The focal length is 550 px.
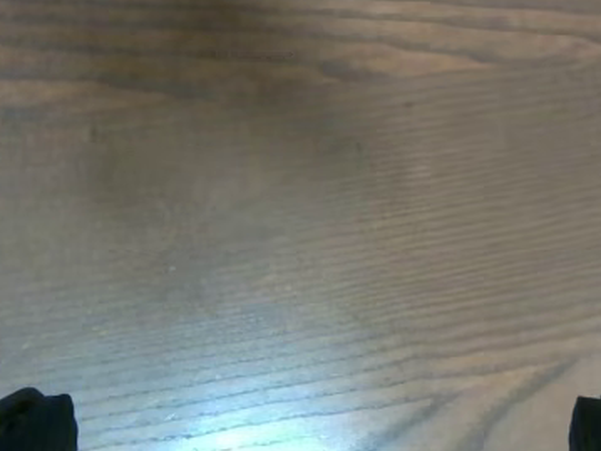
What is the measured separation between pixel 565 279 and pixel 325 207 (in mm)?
154

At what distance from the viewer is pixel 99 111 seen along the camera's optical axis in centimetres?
27.2

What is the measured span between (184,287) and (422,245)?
0.427ft

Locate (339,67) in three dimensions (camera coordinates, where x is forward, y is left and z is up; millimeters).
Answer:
(298, -21, 86)

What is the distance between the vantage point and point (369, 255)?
11.61 inches

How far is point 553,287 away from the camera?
0.317m

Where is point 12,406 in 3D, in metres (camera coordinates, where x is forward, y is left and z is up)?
(0.084, 0.044, -0.027)

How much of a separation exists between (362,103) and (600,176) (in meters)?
0.159

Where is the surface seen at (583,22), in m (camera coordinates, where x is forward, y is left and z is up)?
(0.333, -0.178, 0.128)

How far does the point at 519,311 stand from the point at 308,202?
0.140m

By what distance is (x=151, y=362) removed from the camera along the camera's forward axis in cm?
26.9

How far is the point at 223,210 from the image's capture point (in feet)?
0.921

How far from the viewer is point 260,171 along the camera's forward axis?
11.25 inches

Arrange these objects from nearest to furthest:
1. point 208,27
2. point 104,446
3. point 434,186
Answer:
1. point 104,446
2. point 208,27
3. point 434,186

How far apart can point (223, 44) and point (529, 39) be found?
7.27 inches

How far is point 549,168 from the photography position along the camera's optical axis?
32.1 centimetres

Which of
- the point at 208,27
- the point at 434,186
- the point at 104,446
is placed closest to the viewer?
the point at 104,446

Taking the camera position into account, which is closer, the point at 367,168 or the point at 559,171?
the point at 367,168

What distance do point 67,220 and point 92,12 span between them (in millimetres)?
104

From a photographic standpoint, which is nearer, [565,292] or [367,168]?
[367,168]

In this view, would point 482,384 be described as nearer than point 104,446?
No

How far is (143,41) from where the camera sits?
278 millimetres

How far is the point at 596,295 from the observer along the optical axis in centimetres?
32.2
